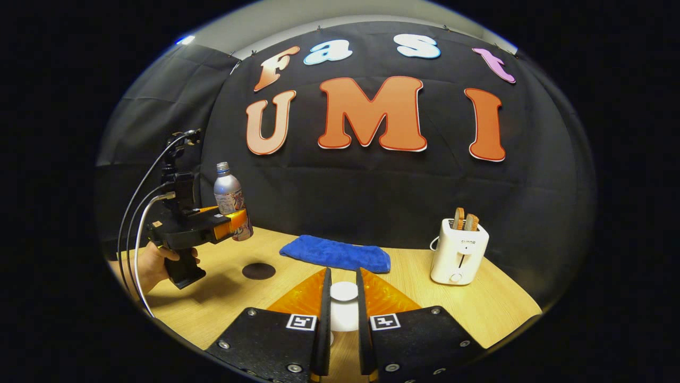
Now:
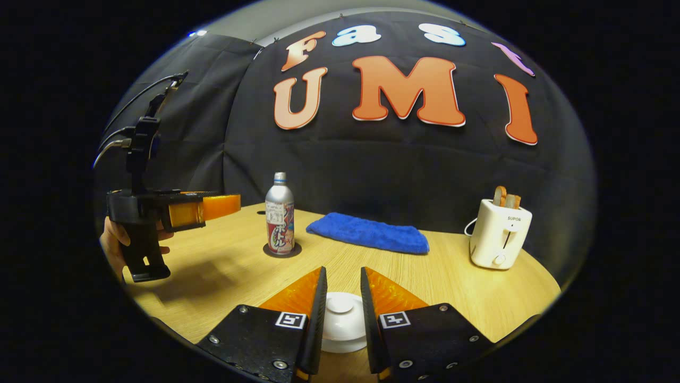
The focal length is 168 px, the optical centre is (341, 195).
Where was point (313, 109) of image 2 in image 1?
[281, 136]
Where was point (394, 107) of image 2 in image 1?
[357, 135]
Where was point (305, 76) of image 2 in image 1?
[275, 99]
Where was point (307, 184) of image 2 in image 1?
[280, 209]
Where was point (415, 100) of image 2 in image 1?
[378, 127]
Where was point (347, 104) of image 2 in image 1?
[314, 129]
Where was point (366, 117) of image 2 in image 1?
[331, 146]
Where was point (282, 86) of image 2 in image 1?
[253, 108]
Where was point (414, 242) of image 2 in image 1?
[376, 263]
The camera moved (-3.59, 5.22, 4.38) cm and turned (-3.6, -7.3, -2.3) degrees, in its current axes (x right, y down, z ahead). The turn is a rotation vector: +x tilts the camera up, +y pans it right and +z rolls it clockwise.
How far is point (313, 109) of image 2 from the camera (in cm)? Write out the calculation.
In image 1: (281, 136)
Lens distortion: too large to triangulate
Estimated depth ≈ 52.2 cm
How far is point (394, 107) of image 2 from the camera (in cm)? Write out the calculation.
In image 1: (357, 135)
Lens distortion: too large to triangulate
Estimated depth ≈ 40.5 cm
